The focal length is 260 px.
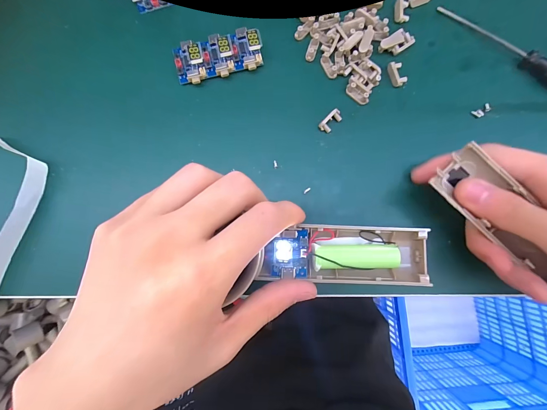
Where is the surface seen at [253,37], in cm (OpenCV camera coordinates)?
(-1.4, -12.3, 18.8)

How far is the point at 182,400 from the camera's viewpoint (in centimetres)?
27.1

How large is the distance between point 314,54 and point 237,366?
33.0 centimetres

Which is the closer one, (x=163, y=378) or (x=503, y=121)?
(x=163, y=378)

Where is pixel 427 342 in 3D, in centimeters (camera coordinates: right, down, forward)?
(51.8, 46.2, 86.7)

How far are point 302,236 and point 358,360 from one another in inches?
9.46

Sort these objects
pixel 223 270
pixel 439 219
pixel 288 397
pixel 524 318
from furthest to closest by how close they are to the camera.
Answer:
pixel 524 318 → pixel 288 397 → pixel 439 219 → pixel 223 270

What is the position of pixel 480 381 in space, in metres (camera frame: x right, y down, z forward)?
(0.547, 0.465, 0.681)

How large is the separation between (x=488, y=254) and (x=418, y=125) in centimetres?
10.1

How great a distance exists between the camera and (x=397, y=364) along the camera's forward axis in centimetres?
62.7

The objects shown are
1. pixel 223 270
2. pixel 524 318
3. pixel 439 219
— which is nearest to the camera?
pixel 223 270

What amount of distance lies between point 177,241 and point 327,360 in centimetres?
28.8

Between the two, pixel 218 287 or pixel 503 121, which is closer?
pixel 218 287

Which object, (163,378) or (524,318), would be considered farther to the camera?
(524,318)

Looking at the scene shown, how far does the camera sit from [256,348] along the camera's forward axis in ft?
1.020

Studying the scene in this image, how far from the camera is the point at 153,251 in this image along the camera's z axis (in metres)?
0.107

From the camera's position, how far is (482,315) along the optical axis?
0.820 metres

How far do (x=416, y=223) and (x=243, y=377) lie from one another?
0.845 feet

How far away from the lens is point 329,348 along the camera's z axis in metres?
0.320

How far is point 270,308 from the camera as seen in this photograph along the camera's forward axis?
0.140 m

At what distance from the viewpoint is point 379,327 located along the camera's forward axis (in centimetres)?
34.8

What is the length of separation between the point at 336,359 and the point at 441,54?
0.331 m

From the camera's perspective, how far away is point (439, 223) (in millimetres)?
186
